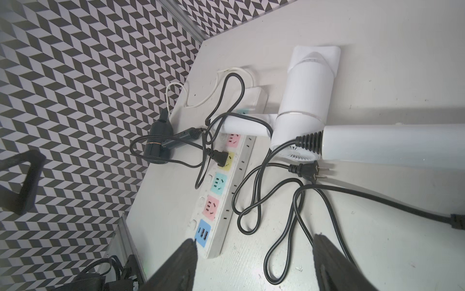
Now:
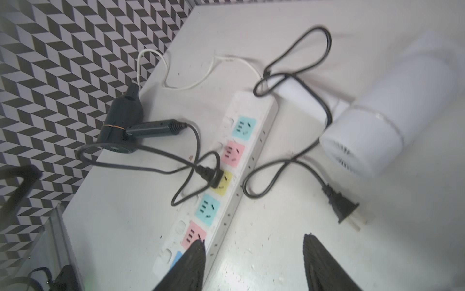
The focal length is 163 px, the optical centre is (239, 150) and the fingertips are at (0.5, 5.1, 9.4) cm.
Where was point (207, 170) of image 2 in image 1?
[215, 152]
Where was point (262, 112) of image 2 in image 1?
[252, 100]
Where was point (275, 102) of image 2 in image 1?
[263, 91]
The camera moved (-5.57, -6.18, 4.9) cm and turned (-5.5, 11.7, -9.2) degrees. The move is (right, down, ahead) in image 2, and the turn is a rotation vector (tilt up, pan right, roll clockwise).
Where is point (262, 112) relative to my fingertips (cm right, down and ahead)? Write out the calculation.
Same point in image 1: (252, 100)
Lens distortion: small
Without the rotation = (252, 100) rotated by (5.5, -11.7, 9.2) degrees = (228, 82)
Shift in x = 228 - 262 = -34 px
Pixels from centre = 228 - 239 = -11 px
Depth = (focal length · move right - pixels from centre · move ahead) / shift = (163 · (-5.57) - (-11) · 4.9) / (-34) = (-907.91 - (-53.9)) / (-34) = -854.01 / (-34) = 25.1 cm
Right of the camera ≈ 3.4 cm
Down from the camera ≈ -5.5 cm
From the fingertips = (right, down, depth) - fingertips = (3.4, -5.5, 25.1) - (0.5, 5.1, 9.4) = (2.9, -10.6, 15.7) cm
Between the fingers? no
